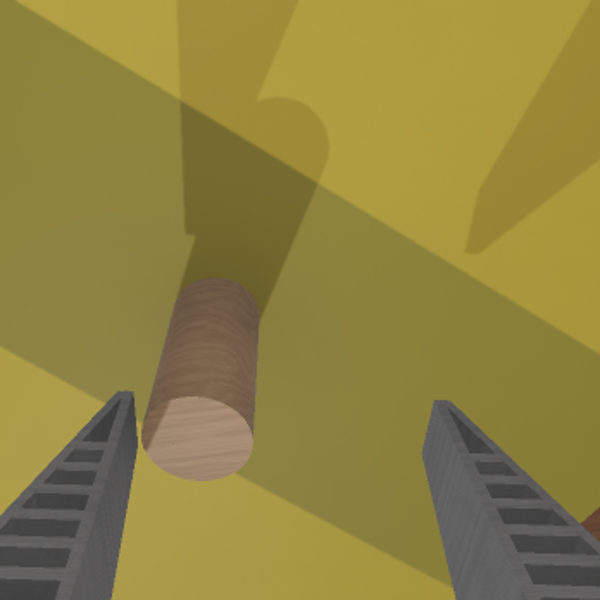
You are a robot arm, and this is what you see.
Compute the distance along the gripper's forward axis from the finger tips to the point at (140,293). Tell me briefly.
Answer:
4.3 centimeters ahead.
Which way is the cylinder seen at (206,383), left or right of the gripper jaws? Tell me briefly.
Answer:
Left.
Does the point at (140,293) lie on the left-hand or right-hand side of the gripper? Tell me briefly.
Answer:
The point at (140,293)? left.
Is the point at (242,268) still farther away than 8 centimeters along the line the tool tip is pointing? Reply YES or NO.
Answer:
NO
gripper axis vs the point at (242,268): inside 1 centimeter? Reply YES or NO.
Answer:
NO
distance camera the cylinder seen at (206,383)
Answer in a sentence.
Answer:
I'd say 14.6 centimeters.
